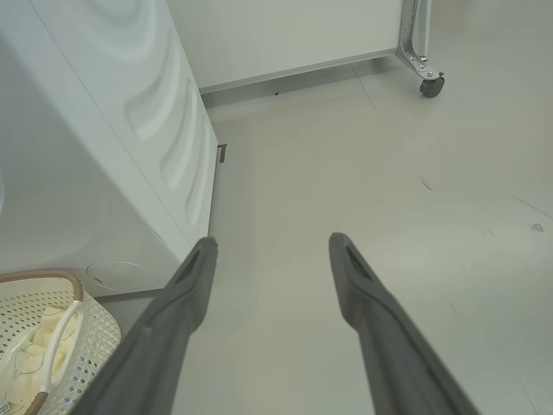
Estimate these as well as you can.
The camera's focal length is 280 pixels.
depth to the point at column 34, row 77 ... 21.8 cm.
farther from viewpoint the point at column 140, row 139 vs the point at column 540, row 144 ... The point at column 540, row 144.
distance from camera to the point at column 76, row 265 ... 42.7 cm.
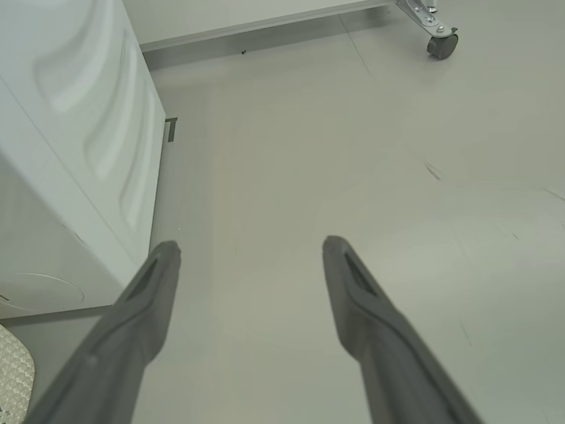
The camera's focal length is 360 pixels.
depth to the point at column 284, row 71 ... 83.7 cm.
farther from viewpoint the point at column 1, row 84 vs the point at column 61, row 148 ... The point at column 61, row 148.
distance from camera to the point at column 561, row 249 ... 50.1 cm.
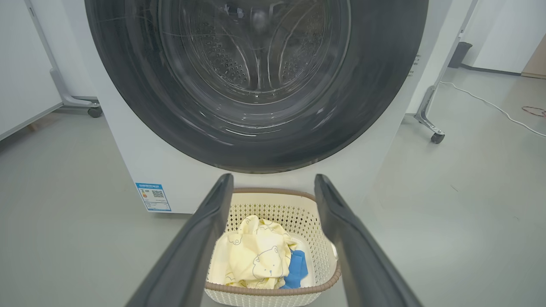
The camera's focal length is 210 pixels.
depth to the point at column 227, row 145 ... 40.5 cm.
distance from camera to the point at column 443, row 242 ... 59.1 cm.
